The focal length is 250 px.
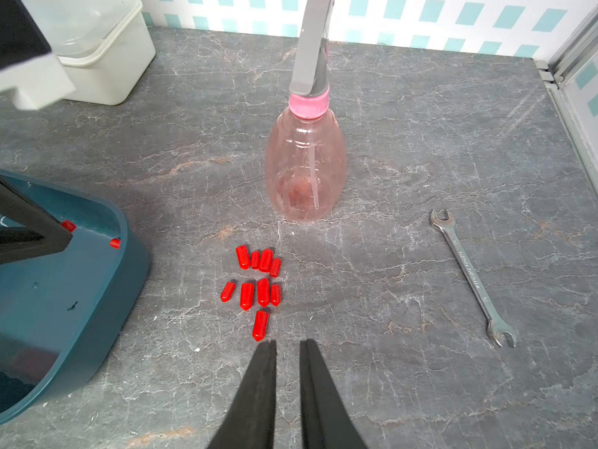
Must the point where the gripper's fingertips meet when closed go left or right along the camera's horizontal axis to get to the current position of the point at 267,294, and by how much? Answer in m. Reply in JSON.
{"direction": "left", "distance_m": 0.028}

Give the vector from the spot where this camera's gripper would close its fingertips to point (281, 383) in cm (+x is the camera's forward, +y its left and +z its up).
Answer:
(12.6, 1.2, -8.1)

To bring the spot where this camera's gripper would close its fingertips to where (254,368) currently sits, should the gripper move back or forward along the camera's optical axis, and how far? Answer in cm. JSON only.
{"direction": "back", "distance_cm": 1.8}

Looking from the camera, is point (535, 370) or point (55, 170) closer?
point (535, 370)

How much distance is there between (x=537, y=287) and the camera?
26.9 cm

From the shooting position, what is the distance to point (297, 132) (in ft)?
0.666

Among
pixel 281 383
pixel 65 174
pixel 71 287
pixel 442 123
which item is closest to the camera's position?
pixel 281 383

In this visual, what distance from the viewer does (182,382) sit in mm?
220

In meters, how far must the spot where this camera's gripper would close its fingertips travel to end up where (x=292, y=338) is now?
0.151

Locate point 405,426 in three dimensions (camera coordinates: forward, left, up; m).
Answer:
(0.214, -0.086, -0.154)

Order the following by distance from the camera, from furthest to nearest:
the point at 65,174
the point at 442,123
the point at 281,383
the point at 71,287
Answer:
the point at 442,123
the point at 65,174
the point at 71,287
the point at 281,383

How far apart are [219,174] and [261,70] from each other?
208 mm

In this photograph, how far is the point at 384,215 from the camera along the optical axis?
29.9cm

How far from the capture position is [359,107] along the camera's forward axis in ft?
1.240

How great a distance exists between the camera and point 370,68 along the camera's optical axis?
42.0 cm

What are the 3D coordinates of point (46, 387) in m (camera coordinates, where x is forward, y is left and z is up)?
(0.160, 0.167, -0.100)

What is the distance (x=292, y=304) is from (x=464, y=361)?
0.161 meters

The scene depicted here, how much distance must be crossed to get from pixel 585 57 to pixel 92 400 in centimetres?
78.6

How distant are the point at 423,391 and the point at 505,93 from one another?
426 mm

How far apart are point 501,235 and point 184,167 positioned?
0.387 m

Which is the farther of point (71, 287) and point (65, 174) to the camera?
point (65, 174)

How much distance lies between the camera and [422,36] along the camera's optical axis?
0.461m

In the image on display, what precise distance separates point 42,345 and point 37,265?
0.083 meters

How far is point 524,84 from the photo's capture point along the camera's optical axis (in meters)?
0.412

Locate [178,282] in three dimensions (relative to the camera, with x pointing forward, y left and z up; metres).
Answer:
(0.257, 0.126, -0.056)

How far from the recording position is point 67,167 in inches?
12.49

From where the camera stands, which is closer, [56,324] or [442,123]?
[56,324]
